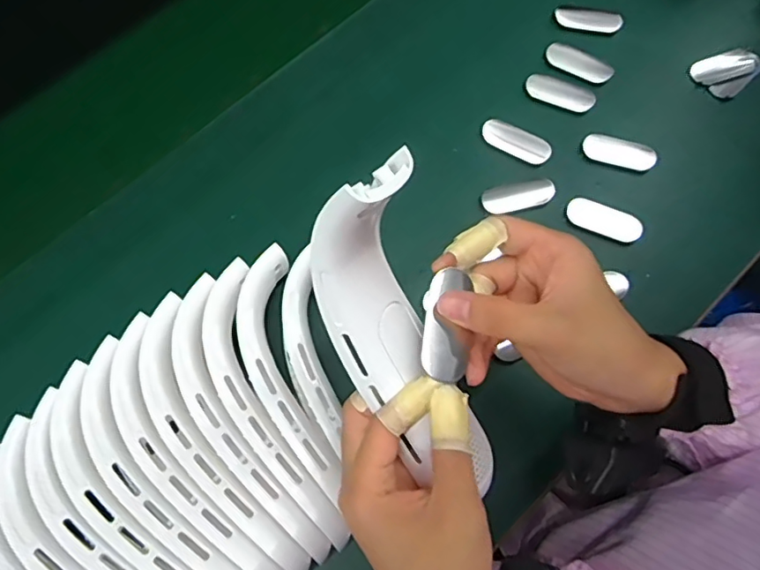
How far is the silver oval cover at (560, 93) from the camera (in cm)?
48.5
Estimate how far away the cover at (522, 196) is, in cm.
45.3
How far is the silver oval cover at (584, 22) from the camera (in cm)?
50.8
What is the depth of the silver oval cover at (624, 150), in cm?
46.7
